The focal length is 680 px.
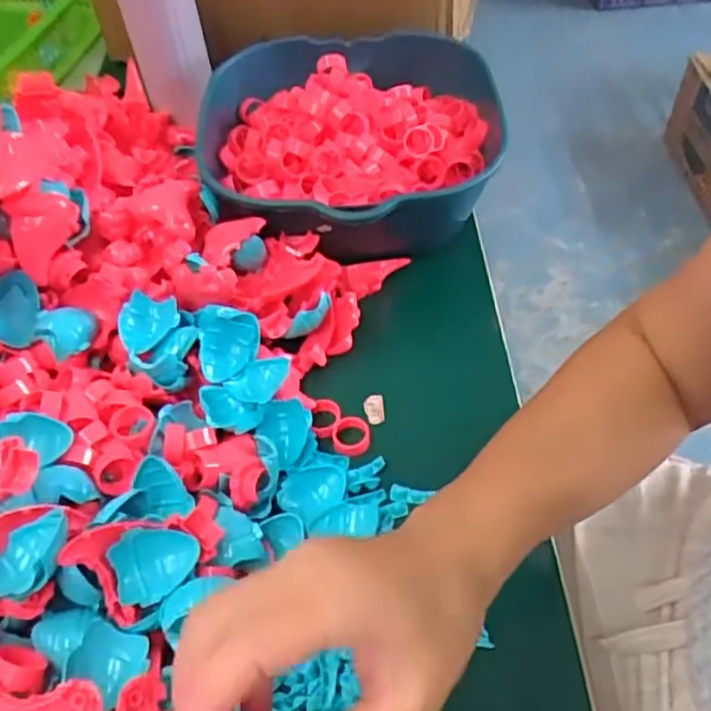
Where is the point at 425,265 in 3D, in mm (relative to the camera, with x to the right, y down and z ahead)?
(59, -76, 574)

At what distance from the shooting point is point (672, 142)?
5.601ft

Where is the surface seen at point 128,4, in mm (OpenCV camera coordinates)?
(-206, -319, 616)

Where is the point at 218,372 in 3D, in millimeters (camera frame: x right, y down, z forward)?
(-95, 12, 476)

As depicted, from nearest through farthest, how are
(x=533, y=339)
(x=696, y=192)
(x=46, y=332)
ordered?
1. (x=46, y=332)
2. (x=533, y=339)
3. (x=696, y=192)

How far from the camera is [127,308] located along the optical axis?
473 mm

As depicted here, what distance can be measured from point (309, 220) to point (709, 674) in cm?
38.1

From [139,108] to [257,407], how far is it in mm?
359

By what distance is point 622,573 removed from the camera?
0.45 metres

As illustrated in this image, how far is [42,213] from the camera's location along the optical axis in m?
0.46

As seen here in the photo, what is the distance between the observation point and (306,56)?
2.103 feet

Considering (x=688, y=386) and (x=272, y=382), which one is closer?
(x=688, y=386)

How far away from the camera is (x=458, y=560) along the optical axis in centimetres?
27.9

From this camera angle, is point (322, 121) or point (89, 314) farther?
point (322, 121)

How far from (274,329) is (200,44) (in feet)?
1.10

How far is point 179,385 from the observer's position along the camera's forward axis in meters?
0.47

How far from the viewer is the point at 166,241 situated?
0.50 m

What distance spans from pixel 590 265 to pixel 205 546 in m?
1.34

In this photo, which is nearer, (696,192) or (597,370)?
(597,370)

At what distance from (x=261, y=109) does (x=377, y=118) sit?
0.12 metres

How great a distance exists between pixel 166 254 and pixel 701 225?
57.79 inches

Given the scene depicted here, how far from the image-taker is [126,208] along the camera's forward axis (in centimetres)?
49.3

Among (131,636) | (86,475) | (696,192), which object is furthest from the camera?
(696,192)
